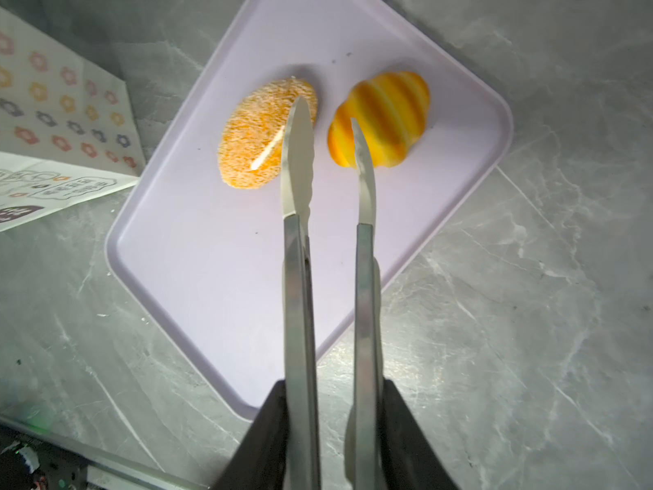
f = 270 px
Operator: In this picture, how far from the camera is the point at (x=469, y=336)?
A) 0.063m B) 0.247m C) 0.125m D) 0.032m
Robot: B
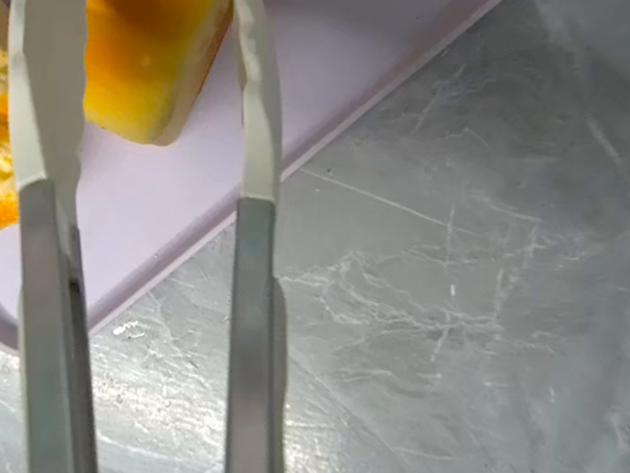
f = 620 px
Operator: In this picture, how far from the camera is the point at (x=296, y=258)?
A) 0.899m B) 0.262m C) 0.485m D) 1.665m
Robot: B
